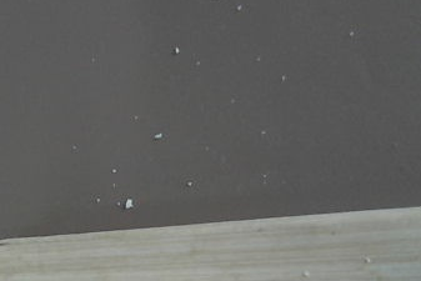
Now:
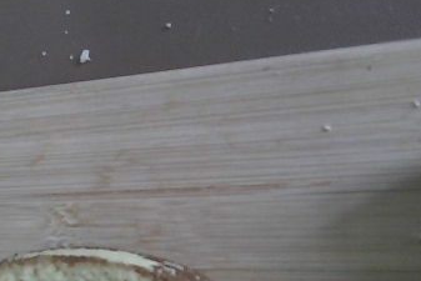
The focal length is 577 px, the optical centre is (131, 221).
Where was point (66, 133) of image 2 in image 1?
[120, 268]
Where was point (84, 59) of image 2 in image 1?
[128, 206]
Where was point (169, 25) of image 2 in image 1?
[190, 184]
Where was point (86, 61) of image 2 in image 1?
[130, 208]
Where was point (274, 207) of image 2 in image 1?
out of view
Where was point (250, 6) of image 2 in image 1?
[249, 173]
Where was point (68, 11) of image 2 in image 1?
[114, 170]
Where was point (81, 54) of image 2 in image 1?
[126, 202]
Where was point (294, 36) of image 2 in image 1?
[282, 196]
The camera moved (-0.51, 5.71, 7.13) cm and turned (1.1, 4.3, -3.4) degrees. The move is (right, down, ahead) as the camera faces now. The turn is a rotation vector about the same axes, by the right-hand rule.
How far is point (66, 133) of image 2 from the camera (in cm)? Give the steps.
Same point in image 1: (120, 268)
Lens distortion: small
Without the rotation = (120, 268) rotated by (-1.1, -4.3, 3.4) degrees = (73, 277)
Shift in y = 277 - 133 = 144 px
Pixels from centre = 277 - 221 = 56 px
Depth = (focal length * move down - pixels from centre * move ahead) / shift = (577 * 5.71 - 56 * 7.13) / 144 = (3294.67 - 399.28) / 144 = 2895.39 / 144 = 20.1 cm
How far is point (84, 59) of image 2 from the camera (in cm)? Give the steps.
Same point in image 1: (128, 206)
Lens distortion: small
Without the rotation = (128, 206) rotated by (-1.1, -4.3, 3.4) degrees = (85, 216)
Shift in y = 216 - 59 = 157 px
Pixels from centre = 216 - 221 = -5 px
Depth = (focal length * move down - pixels from centre * move ahead) / shift = (577 * 5.71 - (-5) * 7.13) / 157 = (3294.67 - (-35.65)) / 157 = 3330.32 / 157 = 21.2 cm
